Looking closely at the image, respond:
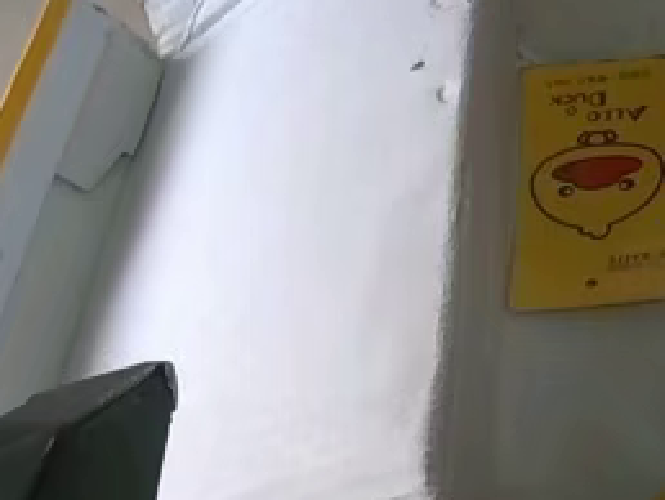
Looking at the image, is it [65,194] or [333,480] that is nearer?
[333,480]

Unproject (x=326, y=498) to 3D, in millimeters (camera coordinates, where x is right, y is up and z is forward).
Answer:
(-1, -36, 147)

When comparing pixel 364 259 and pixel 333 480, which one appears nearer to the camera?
pixel 333 480

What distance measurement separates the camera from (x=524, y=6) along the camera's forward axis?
0.265m

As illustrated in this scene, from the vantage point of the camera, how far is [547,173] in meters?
0.250

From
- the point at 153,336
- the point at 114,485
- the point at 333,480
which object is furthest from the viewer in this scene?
the point at 153,336

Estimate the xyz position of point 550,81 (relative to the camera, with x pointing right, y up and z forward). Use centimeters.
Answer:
(5.7, 4.4, 26.8)

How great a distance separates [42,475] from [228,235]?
152mm

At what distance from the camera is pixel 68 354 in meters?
0.252

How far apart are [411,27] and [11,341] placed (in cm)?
11.4

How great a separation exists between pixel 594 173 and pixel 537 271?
0.032 m

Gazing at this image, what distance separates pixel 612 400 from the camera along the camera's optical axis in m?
0.207

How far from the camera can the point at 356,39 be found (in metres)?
0.225

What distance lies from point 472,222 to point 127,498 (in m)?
0.095

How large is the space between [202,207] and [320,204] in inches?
2.00

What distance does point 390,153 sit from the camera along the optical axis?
7.47 inches

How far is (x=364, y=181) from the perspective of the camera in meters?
0.192

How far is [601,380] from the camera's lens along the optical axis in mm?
211

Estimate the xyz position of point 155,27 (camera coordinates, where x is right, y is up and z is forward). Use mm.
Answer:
(-53, 67, 324)

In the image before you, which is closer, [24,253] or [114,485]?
[114,485]

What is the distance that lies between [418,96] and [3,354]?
112 millimetres

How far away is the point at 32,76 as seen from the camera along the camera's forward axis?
277mm

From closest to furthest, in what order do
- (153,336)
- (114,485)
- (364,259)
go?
(114,485)
(364,259)
(153,336)
